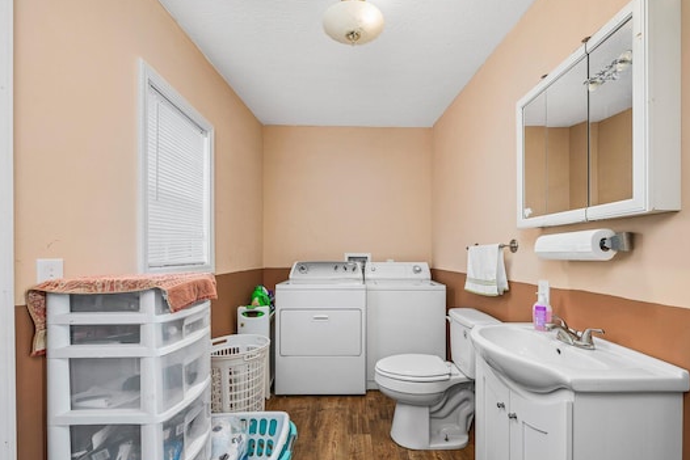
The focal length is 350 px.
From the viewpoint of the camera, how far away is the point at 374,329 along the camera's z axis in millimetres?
2794

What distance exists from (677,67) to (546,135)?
1.81 ft

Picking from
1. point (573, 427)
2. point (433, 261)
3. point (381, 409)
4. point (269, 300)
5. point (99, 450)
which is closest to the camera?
point (573, 427)

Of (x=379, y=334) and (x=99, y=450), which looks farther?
(x=379, y=334)

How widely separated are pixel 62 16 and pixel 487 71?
213 centimetres

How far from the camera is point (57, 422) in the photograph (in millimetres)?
1044

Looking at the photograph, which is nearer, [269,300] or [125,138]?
[125,138]

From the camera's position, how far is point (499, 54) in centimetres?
212

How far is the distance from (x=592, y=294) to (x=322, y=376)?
202 centimetres

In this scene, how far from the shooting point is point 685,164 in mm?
958

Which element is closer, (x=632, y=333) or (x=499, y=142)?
(x=632, y=333)

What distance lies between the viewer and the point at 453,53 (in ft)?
7.29

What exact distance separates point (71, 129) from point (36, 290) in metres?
0.54

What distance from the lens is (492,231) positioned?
2.14 metres

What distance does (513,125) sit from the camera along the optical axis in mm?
1920

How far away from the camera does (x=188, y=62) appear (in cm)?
209

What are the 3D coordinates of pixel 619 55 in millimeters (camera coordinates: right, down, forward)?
(878, -553, 1126)

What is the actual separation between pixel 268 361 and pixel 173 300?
5.50ft

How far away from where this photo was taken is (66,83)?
1227 mm

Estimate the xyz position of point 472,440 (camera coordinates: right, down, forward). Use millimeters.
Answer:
(765, 1261, 2011)

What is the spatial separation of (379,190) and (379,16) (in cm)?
198

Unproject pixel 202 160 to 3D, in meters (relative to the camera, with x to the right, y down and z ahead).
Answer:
(-0.92, -0.45, 2.39)

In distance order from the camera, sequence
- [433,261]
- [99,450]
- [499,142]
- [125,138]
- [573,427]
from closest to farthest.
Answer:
[573,427] < [99,450] < [125,138] < [499,142] < [433,261]
